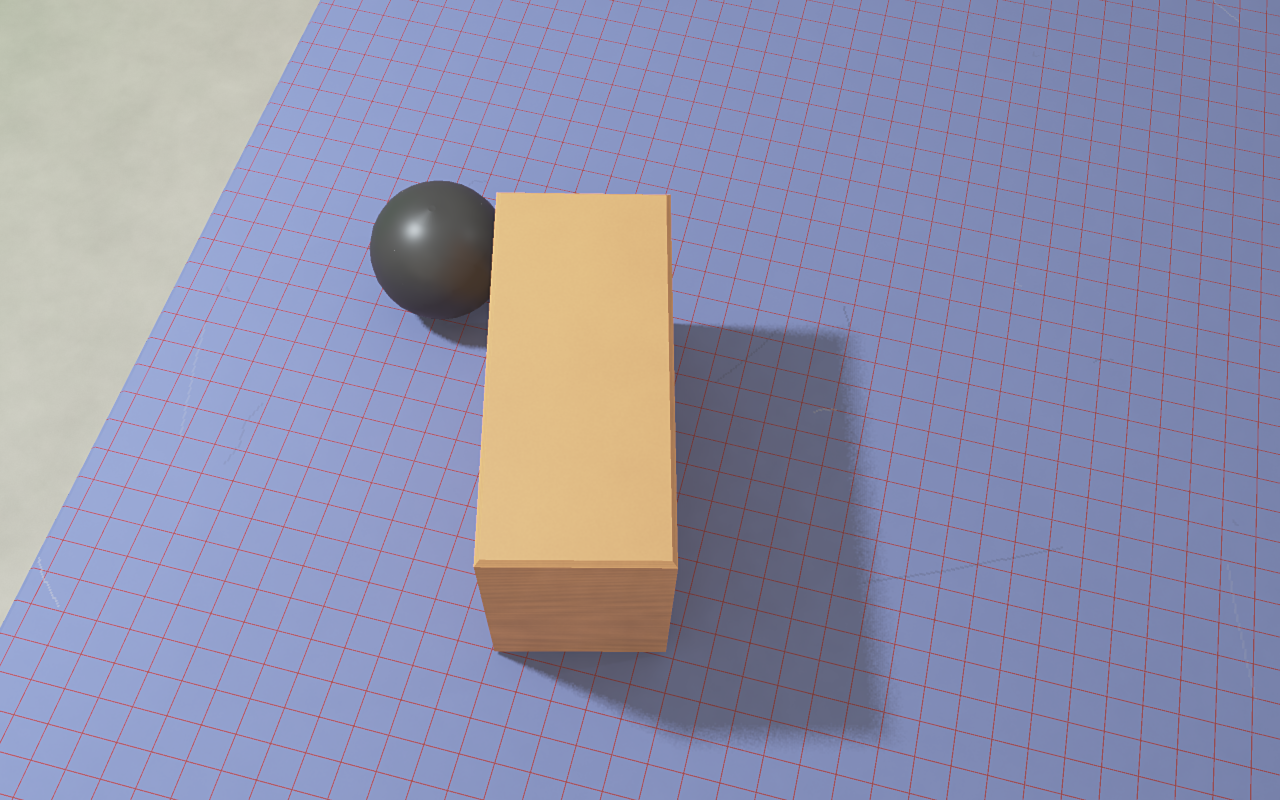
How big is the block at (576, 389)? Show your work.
Physical span ≈ 12.9 cm
Edges: (576, 193), (576, 651)
Span in the image = 651 − 193 = 458 px
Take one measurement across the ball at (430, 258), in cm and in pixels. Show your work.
Physical span ≈ 4.2 cm
Edges: (427, 317), (435, 181)
Span in the image = √((435 − 427)² + (317 − 181)²) = 136 px
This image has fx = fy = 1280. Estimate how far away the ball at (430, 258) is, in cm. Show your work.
Depth = focal length × physical span ÷ span in the image = 1280 × 4.2 ÷ 136 = 39.5 cm
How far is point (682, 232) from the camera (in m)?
0.440
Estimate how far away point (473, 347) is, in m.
0.416
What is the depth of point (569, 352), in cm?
33.5
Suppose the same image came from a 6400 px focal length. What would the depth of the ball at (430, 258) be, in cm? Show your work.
Depth = focal length × physical span ÷ span in the image = 6400 × 4.2 ÷ 136 = 197.6 cm
